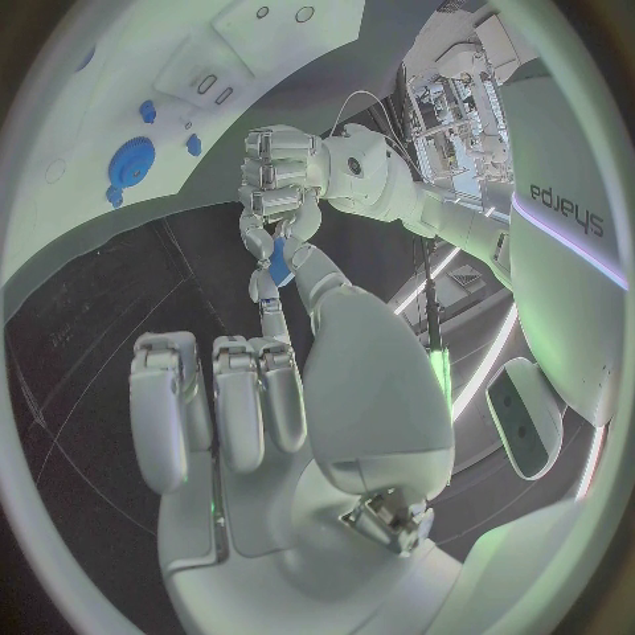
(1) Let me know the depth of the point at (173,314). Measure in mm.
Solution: 685 mm
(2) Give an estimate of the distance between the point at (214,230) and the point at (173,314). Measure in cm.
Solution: 40.0 cm
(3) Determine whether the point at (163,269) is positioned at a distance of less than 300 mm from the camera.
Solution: No
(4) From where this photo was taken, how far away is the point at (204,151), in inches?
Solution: 8.8 in
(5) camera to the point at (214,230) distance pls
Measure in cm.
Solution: 81.8 cm
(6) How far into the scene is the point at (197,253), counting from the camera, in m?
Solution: 0.817 m
